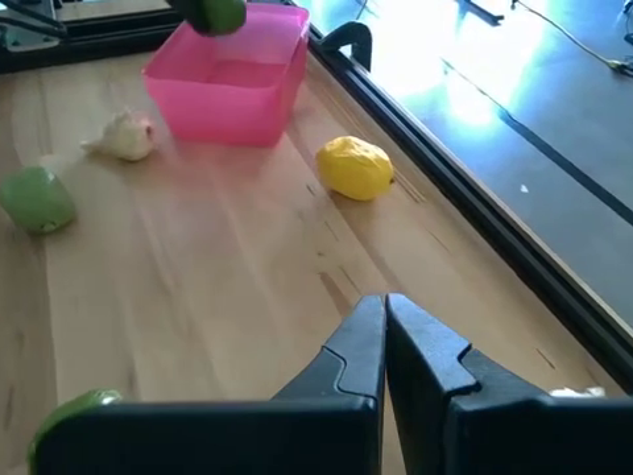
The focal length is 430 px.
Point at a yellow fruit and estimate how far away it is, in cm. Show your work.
Pixel: (355, 164)
Edge pixels: (318, 153), (389, 183)
Size in the image = √((389 − 318)² + (183 − 153)²) = 77 px
True size ≈ 6.4 cm
Distance from the camera = focal length × true size ÷ size in the image = 430 × 6.4 ÷ 77 = 35.7 cm
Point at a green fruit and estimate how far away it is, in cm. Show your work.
Pixel: (32, 195)
Edge pixels: (15, 173), (57, 229)
Size in the image = √((57 − 15)² + (229 − 173)²) = 70 px
True size ≈ 5.0 cm
Distance from the camera = focal length × true size ÷ size in the image = 430 × 5.0 ÷ 70 = 30.7 cm
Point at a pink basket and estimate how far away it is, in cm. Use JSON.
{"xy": [238, 112], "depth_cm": 38.8}
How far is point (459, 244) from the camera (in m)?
0.35
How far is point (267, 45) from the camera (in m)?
0.49
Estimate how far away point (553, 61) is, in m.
2.52
